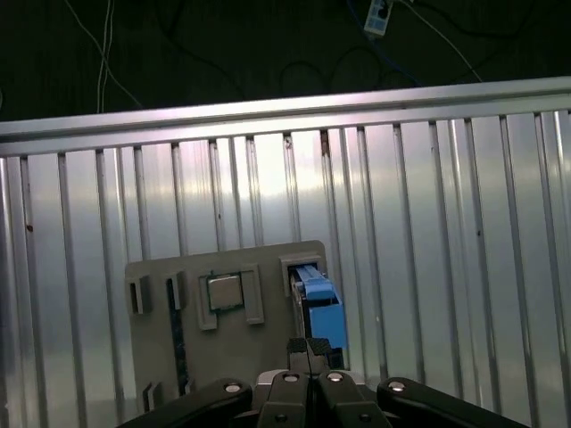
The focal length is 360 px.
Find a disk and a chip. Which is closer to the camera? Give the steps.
Disk: at (320, 300), depth ≈ 21.7 cm
Chip: at (223, 292), depth ≈ 35.5 cm
Depths: 21.7 < 35.5
Answer: disk
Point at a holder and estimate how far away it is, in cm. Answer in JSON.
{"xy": [227, 352], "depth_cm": 36.3}
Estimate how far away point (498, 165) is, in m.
0.39
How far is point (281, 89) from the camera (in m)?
1.22
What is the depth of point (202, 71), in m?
1.21
